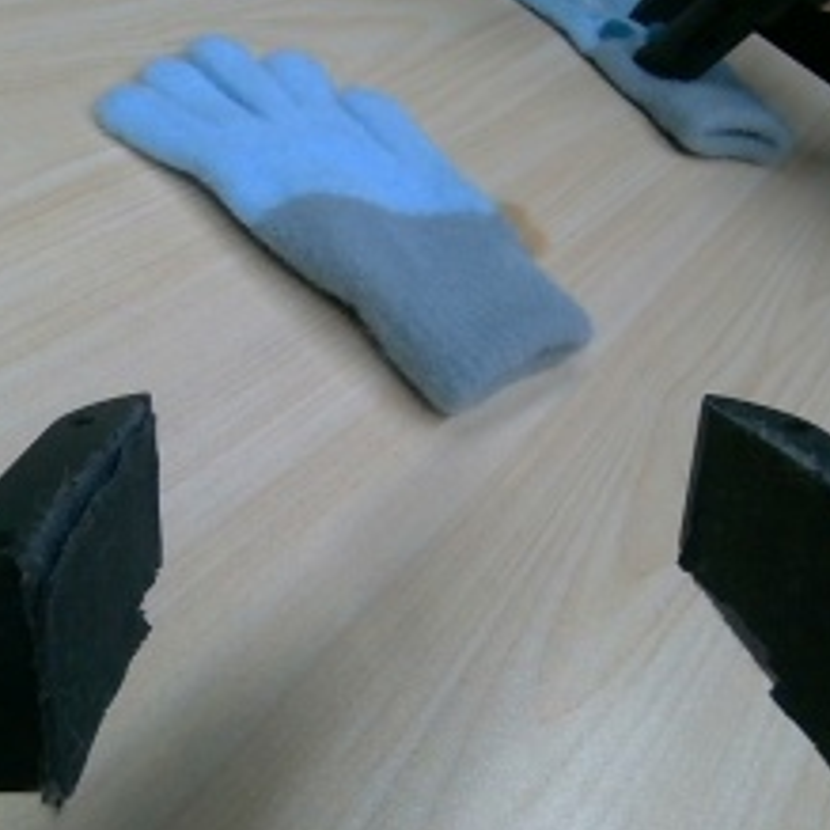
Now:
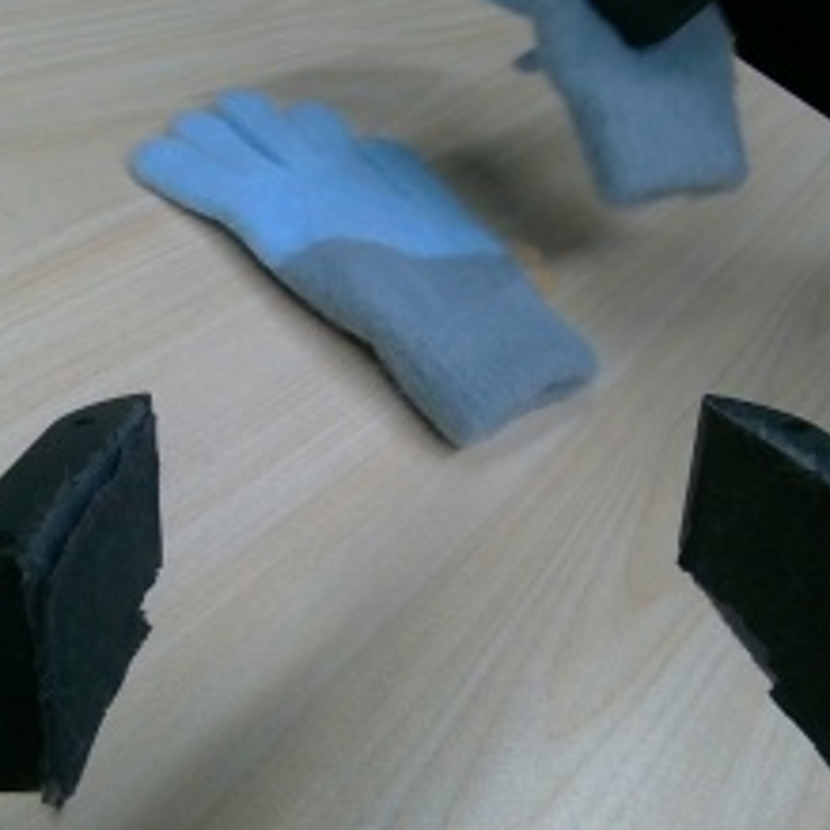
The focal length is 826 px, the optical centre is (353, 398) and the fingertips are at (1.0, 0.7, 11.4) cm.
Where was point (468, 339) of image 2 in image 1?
[456, 302]
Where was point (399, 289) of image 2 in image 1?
[384, 249]
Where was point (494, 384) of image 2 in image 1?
[485, 350]
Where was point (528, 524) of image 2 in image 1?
[519, 496]
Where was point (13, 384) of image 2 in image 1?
out of view
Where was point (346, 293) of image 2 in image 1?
[328, 252]
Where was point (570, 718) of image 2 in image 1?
[563, 699]
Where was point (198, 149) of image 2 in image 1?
[170, 98]
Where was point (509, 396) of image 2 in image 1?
[500, 361]
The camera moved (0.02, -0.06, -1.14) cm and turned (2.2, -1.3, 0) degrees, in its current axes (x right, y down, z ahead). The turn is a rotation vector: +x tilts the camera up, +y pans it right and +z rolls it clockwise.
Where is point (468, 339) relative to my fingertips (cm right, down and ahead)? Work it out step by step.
In image 1: (456, 302)
Lens distortion: small
Corrected for the turn = (456, 302) rotated by (-2.2, 1.3, 0) degrees = (475, 334)
Shift in x = 475 − 468 = 7 px, too small to triangulate
Depth ≈ 20.2 cm
Right of the camera = (x − centre x) × depth / focal length = (468 − 353) × 20.2 / 826 = 2.8 cm
Down from the camera = (y − centre y) × depth / focal length = (339 − 398) × 20.2 / 826 = -1.4 cm
Offset = (right, down, depth) − fingertips = (2.8, -1.4, 20.2) − (1.0, 0.7, 11.4) = (1.8, -2.1, 8.8) cm
Is that point where the fingertips would close? no
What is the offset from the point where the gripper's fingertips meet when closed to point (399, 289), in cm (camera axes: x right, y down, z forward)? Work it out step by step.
In image 1: (384, 249)
Lens distortion: small, but the parallax is too slight for a reliable depth
Depth ≈ 20.5 cm
Right of the camera = (x − centre x) × depth / focal length = (399 − 353) × 20.5 / 826 = 1.1 cm
Down from the camera = (y − centre y) × depth / focal length = (289 − 398) × 20.5 / 826 = -2.7 cm
Offset = (right, down, depth) − fingertips = (1.1, -2.7, 20.5) − (1.0, 0.7, 11.4) = (0.1, -3.4, 9.1) cm
Is that point where the fingertips would close? no
